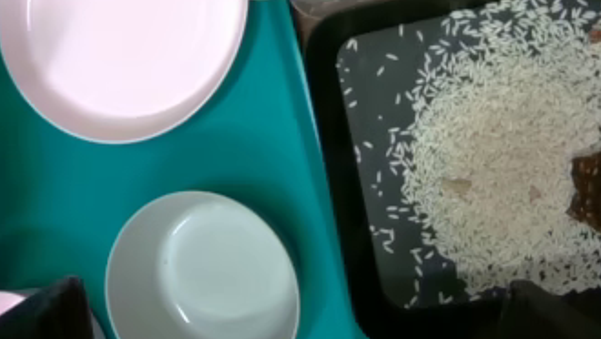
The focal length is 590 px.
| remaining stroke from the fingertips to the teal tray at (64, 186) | 27.9 centimeters |
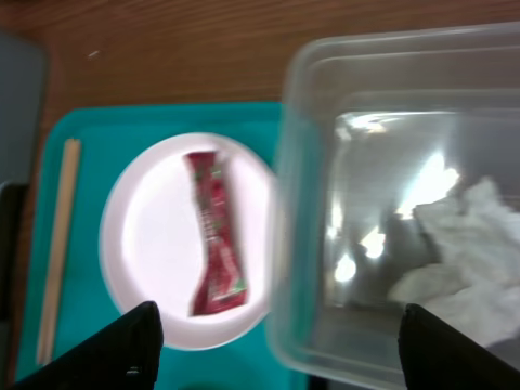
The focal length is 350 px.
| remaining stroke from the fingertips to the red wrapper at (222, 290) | 17.0 centimeters |
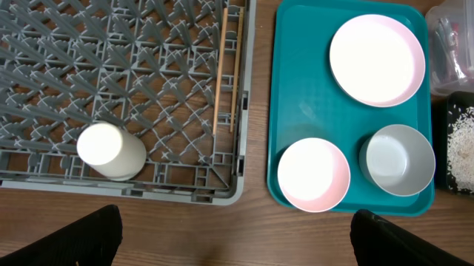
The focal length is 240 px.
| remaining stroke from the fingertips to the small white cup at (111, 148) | 19.2 centimeters |
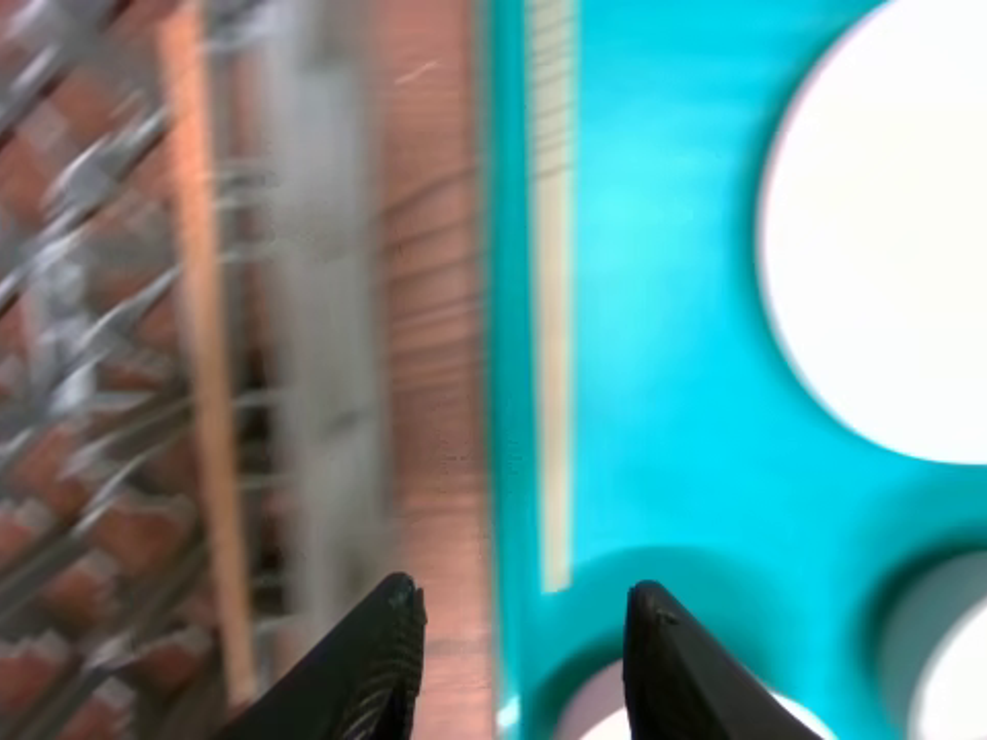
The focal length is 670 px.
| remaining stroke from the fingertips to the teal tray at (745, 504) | 16.0 centimeters |
